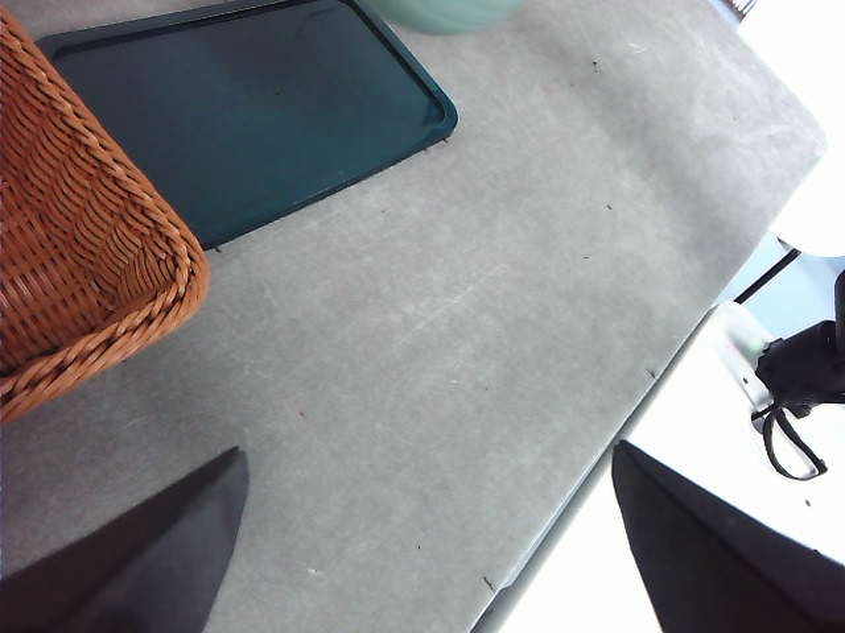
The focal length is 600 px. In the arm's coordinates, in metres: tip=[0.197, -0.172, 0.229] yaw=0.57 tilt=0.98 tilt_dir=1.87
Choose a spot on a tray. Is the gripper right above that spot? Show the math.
Tray: pixel (254, 108)
Where the gripper would land: (271, 602)
Gap right in the picture ≈ -0.057 m
Gap up in the picture ≈ 0.302 m
Picture right, in the arm's axes = (cos(yaw), sin(yaw)) = (cos(0.57), sin(0.57)) = (0.842, 0.540)
Picture up, in the arm's axes = (-sin(yaw), cos(yaw)) = (-0.540, 0.842)
Move = gap right × picture right + gap up × picture up = -0.057 × (0.842, 0.540) + 0.302 × (-0.540, 0.842) = (-0.211, 0.224) m
New position = tip + move = (0.197, -0.172) + (-0.211, 0.224) = (-0.014, 0.052) m
Length of the move = √((-0.211)² + 0.224²) = 0.308 m
Lined up (within 0.02 m)? 0.308 ≥ 0.02, so no
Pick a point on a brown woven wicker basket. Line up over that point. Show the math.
Brown woven wicker basket: pixel (103, 271)
Where the gripper would land: (271, 602)
Gap right in the picture ≈ -0.109 m
Gap up in the picture ≈ 0.142 m
Picture right, in the arm's axes = (cos(yaw), sin(yaw)) = (cos(0.57), sin(0.57)) = (0.842, 0.540)
Picture up, in the arm's axes = (-sin(yaw), cos(yaw)) = (-0.540, 0.842)
Move = gap right × picture right + gap up × picture up = -0.109 × (0.842, 0.540) + 0.142 × (-0.540, 0.842) = (-0.168, 0.061) m
New position = tip + move = (0.197, -0.172) + (-0.168, 0.061) = (0.029, -0.111) m
Length of the move = √((-0.168)² + 0.061²) = 0.179 m
Lined up to begin with (within 0.02 m)? 0.179 ≥ 0.02, so no
